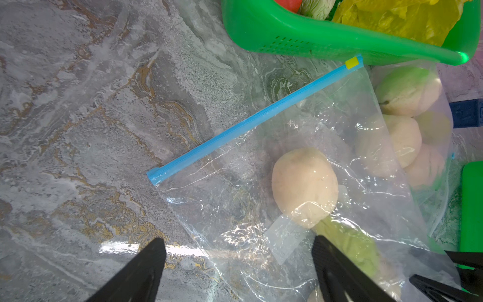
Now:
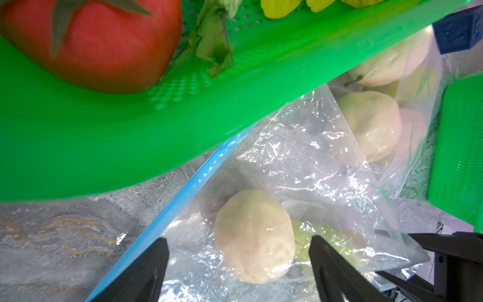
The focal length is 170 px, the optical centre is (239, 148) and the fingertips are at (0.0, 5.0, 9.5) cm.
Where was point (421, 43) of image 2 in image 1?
[432, 87]
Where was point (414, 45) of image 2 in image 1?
[427, 86]
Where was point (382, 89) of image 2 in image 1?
[404, 117]
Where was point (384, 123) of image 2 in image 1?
[406, 131]
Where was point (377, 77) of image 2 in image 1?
[400, 103]
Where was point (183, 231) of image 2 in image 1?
[234, 161]
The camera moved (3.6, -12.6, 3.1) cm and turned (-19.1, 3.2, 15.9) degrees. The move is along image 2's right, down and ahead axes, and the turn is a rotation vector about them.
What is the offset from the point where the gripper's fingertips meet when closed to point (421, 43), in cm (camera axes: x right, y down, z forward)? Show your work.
Same point in image 1: (432, 87)
Lens distortion: small
With the camera's turn undone = (432, 87) rotated by (19.1, -3.2, -15.9) degrees = (422, -47)
Shift in y = -47 - 43 = -90 px
Pixels from centre = -47 - 148 = -195 px
Depth = (focal length * move down - pixels from centre * move ahead) / shift = (170 * (-12.6) - (-195) * 3.1) / (-90) = (-2142 - (-604.5)) / (-90) = -1537.5 / (-90) = 17.1 cm
Right of the camera ≈ 18.4 cm
Down from the camera ≈ -9.9 cm
Offset = (right, down, depth) - fingertips = (18.4, -9.9, 17.1) - (0.0, 5.0, 9.5) = (18.4, -14.9, 7.6) cm
Between the fingers? no
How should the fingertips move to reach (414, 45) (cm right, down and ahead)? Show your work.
Same point in image 1: (427, 86)
Lens distortion: small
With the camera's turn undone = (427, 86) rotated by (19.1, -3.2, -15.9) degrees = (416, -47)
Shift in y = -47 - 45 = -92 px
Pixels from centre = -47 - 148 = -195 px
Depth = (focal length * move down - pixels from centre * move ahead) / shift = (170 * (-12.6) - (-195) * 3.1) / (-92) = (-2142 - (-604.5)) / (-92) = -1537.5 / (-92) = 16.7 cm
Right of the camera ≈ 17.3 cm
Down from the camera ≈ -9.5 cm
Offset = (right, down, depth) - fingertips = (17.3, -9.5, 16.7) - (0.0, 5.0, 9.5) = (17.3, -14.5, 7.2) cm
Between the fingers? no
